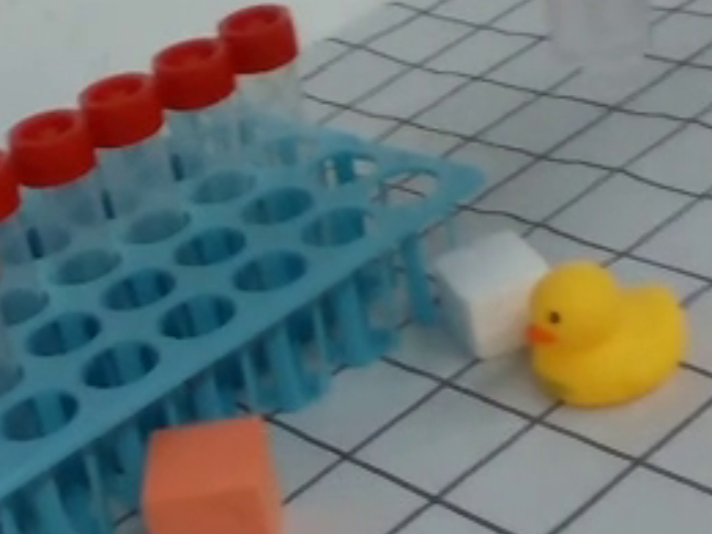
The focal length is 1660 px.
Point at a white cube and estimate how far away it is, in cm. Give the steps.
Position in the image: (488, 275)
Edge pixels: (479, 239), (515, 348)
Span in pixels = sqrt((515 - 479)^2 + (348 - 239)^2) = 115 px
Actual span: about 4.1 cm
Depth = focal length * actual span / span in pixels = 1660 * 4.1 / 115 = 59.2 cm
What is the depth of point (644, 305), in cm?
53.0
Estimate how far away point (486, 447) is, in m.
0.521
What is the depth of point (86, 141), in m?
0.565
